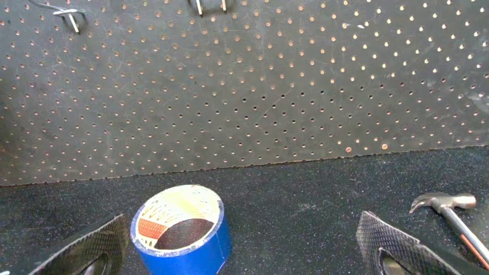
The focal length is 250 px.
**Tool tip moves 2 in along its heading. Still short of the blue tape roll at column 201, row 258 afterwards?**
yes

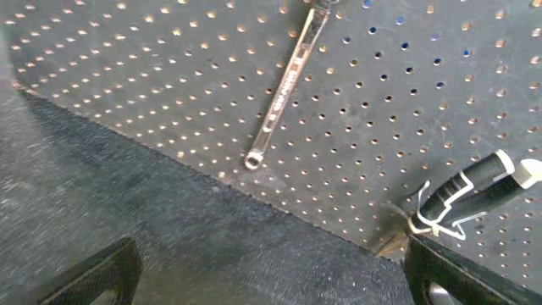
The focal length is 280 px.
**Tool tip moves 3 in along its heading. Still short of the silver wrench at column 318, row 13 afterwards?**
yes

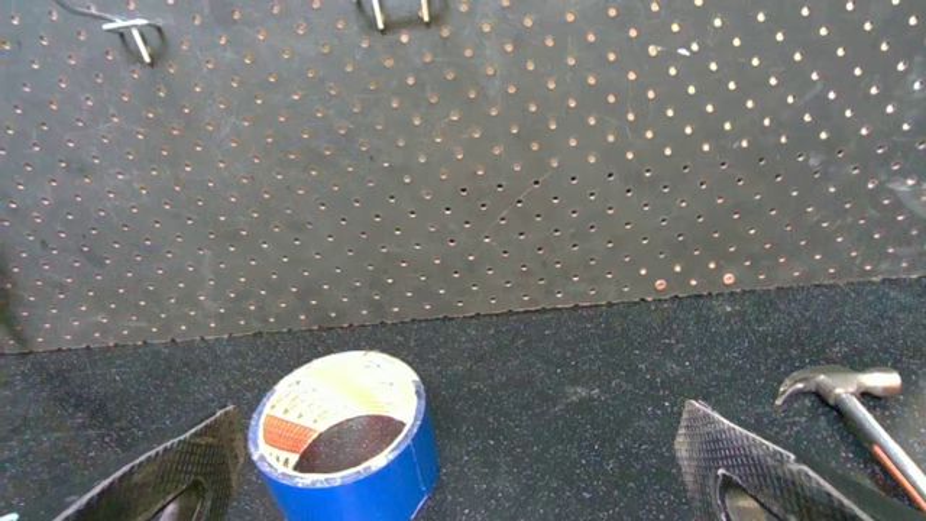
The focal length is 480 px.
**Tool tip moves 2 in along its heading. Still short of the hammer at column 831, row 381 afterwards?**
yes

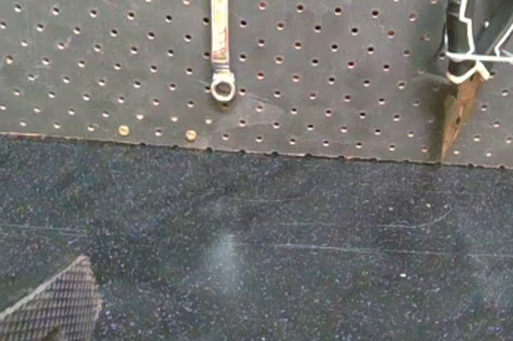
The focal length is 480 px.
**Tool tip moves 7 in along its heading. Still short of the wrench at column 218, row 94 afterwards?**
yes

